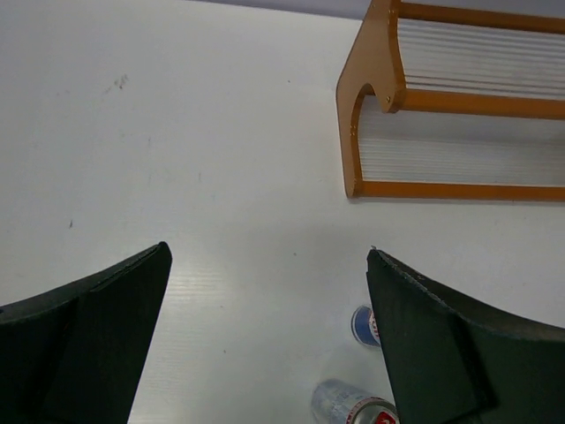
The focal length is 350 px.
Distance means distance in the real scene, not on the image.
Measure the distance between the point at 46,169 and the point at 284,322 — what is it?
359 mm

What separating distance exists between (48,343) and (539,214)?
0.618 metres

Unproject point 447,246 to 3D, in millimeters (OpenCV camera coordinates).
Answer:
(229, 44, 473)

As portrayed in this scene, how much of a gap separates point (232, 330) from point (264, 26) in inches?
18.52

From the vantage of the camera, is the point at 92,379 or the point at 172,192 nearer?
the point at 92,379

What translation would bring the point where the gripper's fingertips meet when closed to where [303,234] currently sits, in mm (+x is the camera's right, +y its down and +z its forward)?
(35, 9, 304)

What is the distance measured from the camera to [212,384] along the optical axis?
0.382 meters

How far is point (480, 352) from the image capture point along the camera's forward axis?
0.065 meters

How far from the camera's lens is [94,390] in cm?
9.1

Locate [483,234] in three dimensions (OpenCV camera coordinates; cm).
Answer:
(28.7, 2.9, 48.7)

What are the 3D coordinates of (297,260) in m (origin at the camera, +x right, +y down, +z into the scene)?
(0.020, 0.058, 0.441)

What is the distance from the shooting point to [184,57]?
520 millimetres

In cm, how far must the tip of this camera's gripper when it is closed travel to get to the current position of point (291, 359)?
29.5

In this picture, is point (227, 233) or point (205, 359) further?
point (227, 233)

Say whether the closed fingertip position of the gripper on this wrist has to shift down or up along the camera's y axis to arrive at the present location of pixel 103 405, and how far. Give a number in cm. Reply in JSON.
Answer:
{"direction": "down", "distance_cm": 3.6}

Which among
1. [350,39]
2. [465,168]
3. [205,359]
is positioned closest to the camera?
[205,359]

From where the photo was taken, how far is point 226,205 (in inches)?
17.81

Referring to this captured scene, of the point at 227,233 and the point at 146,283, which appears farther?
the point at 227,233

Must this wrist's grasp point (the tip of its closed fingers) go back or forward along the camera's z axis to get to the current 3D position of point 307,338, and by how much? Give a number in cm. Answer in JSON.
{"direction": "forward", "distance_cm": 26.2}

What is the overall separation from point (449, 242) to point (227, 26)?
47.2 centimetres

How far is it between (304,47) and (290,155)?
199mm

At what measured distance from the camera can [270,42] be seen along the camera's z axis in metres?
0.550

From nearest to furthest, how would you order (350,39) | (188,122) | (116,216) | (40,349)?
(40,349), (116,216), (188,122), (350,39)

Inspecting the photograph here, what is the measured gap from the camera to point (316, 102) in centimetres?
52.4

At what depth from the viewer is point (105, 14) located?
1.730 ft

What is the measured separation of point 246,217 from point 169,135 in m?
0.158

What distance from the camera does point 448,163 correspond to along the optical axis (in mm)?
516
